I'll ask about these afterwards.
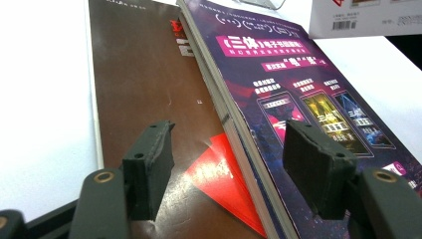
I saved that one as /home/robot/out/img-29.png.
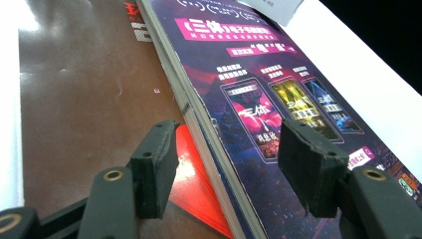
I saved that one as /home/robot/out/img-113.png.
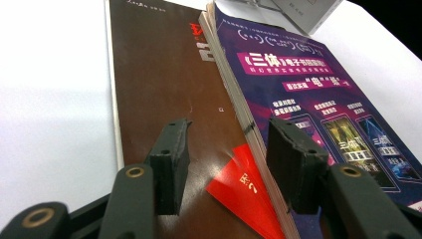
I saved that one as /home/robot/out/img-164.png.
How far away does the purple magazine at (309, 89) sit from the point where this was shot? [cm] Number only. 18.3
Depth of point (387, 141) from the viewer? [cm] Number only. 18.2
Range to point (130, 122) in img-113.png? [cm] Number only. 11.3
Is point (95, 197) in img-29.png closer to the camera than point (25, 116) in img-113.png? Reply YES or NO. YES.
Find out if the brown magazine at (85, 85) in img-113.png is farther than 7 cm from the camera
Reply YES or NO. YES.
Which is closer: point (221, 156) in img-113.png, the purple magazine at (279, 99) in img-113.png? point (221, 156) in img-113.png
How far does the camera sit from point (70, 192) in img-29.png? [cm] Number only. 9.1
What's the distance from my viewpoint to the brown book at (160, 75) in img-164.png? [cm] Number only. 13.6
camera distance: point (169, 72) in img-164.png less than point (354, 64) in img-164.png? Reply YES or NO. YES.
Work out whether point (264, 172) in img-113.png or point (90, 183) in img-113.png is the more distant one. point (264, 172) in img-113.png
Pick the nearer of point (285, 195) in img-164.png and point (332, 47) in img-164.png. point (285, 195) in img-164.png
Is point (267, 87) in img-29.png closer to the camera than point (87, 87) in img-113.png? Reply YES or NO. NO.
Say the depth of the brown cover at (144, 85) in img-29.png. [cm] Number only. 14.1
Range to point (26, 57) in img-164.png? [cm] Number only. 11.6
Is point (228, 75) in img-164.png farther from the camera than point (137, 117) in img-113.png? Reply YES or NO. YES.
